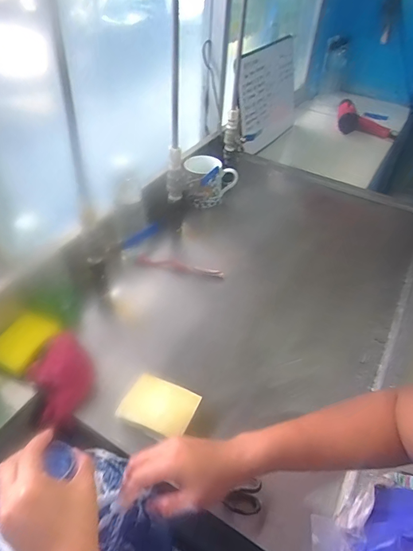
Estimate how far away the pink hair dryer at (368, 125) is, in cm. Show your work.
Edges: (340, 101), (393, 139)
Actual span: about 24.4 cm
Span in pixels = sqrt((393 - 340)^2 + (139 - 101)^2) = 65 px
Focal length: about 380 px
Distance = focal length * actual span / span in pixels = 380 * 24.4 / 65 = 142.6 cm
